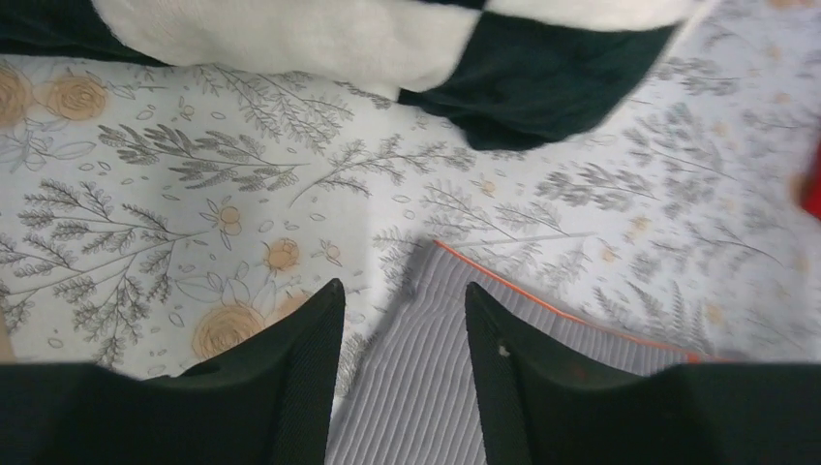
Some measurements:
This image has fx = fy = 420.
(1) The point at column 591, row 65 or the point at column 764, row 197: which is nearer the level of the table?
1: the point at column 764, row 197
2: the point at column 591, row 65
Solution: 1
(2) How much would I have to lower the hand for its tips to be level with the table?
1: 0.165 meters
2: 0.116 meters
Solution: 2
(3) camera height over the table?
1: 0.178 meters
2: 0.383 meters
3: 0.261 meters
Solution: 3
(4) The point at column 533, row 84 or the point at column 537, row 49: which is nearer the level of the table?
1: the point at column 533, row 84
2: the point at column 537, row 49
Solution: 1
